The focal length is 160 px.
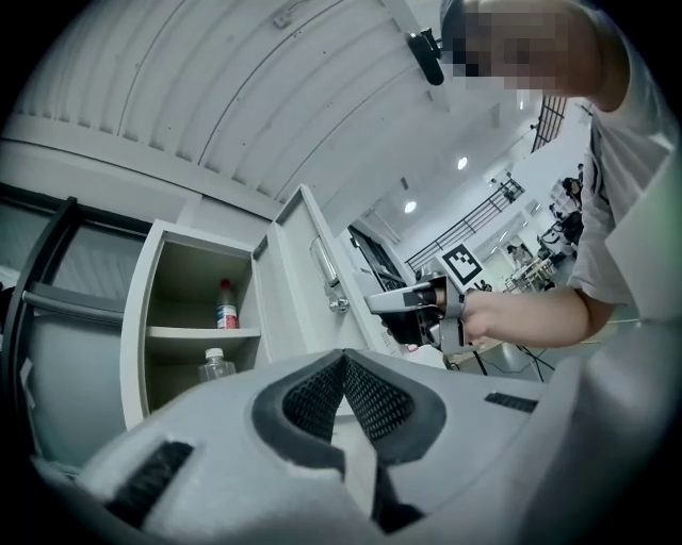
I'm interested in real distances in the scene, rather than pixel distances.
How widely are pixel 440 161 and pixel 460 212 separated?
7.223 ft

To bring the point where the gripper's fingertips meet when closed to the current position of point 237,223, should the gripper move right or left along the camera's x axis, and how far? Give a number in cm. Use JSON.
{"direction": "left", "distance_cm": 77.9}

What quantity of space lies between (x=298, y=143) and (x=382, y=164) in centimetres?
78.9

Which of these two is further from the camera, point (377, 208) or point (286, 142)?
point (377, 208)

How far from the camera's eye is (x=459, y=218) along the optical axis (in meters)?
5.339

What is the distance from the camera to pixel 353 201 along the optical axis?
1.450 m

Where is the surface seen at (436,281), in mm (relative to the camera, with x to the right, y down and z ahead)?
(132, 14, 203)

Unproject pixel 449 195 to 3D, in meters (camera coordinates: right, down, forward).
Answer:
(4.614, -3.227, 5.707)

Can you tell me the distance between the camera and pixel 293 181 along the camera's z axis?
52.17 inches

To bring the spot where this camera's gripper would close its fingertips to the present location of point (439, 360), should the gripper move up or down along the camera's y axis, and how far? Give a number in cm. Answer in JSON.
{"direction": "down", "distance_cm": 61.4}

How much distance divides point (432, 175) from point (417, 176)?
731 millimetres

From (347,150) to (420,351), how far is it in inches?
66.45

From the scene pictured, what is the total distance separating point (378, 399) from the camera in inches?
2.57

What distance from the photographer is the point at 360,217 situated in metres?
4.856

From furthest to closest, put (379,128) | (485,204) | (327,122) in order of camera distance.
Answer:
1. (485,204)
2. (379,128)
3. (327,122)

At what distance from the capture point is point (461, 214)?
17.366ft

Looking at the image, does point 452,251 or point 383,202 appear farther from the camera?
point 383,202

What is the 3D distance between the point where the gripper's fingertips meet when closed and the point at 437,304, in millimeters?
156

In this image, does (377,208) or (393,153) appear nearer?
(393,153)

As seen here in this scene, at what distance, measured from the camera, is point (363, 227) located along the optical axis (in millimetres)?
5169

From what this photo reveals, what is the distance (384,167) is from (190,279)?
1.630m

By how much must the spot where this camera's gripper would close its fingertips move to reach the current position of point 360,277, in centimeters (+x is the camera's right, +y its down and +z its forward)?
(11.5, -1.7, 84.5)

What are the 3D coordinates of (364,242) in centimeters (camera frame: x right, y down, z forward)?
(81.1, -95.5, 519.0)

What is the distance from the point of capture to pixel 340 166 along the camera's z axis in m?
1.349

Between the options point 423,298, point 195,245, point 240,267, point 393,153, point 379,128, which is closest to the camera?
point 423,298

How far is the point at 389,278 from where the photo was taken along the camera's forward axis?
428.0cm

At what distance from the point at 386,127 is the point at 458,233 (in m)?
6.051
